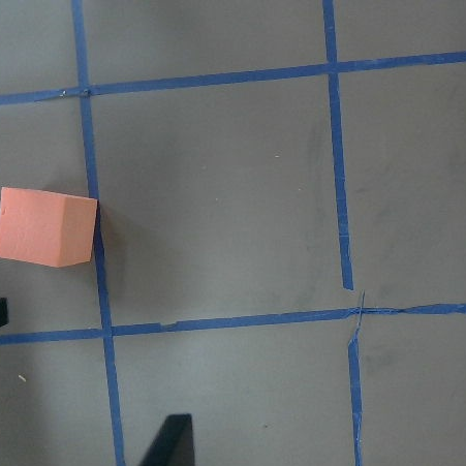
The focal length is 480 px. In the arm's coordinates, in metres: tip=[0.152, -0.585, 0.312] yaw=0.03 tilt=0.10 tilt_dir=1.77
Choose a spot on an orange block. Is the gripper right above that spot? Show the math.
Orange block: at (45, 226)
Spot straight below the gripper: (321, 307)
Error right in the picture ~ -0.236 m
Error up in the picture ~ 0.081 m
Picture right, in the arm's axes = (cos(yaw), sin(yaw)) = (cos(0.03), sin(0.03)) = (1.000, 0.030)
Picture up, in the arm's axes = (-sin(yaw), cos(yaw)) = (-0.030, 1.000)
Move = error right * picture right + error up * picture up = -0.236 * (1.000, 0.030) + 0.081 * (-0.030, 1.000) = (-0.238, 0.074) m
New position = tip + move = (0.152, -0.585) + (-0.238, 0.074) = (-0.086, -0.511) m
Distance to move = sqrt((-0.238)**2 + 0.074**2) = 0.249 m
Lined up (within 0.02 m)? 0.249 >= 0.02, so no
